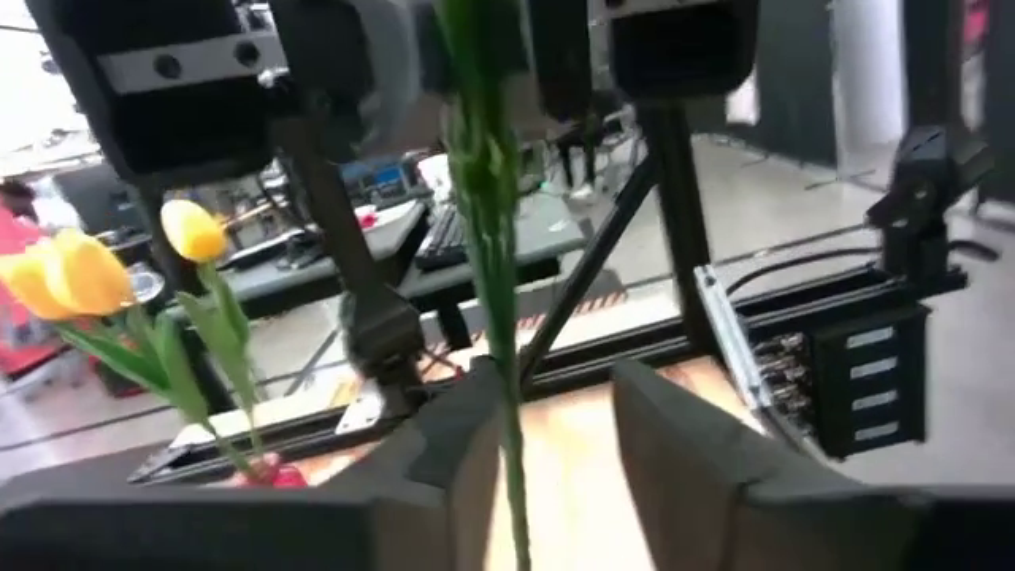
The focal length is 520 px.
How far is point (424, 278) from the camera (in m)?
0.936
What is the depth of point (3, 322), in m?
4.285
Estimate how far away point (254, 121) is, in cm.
14.7
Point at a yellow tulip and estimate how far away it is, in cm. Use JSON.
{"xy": [195, 232], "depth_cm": 34.7}
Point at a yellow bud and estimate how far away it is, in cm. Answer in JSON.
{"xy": [86, 272], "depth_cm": 27.1}
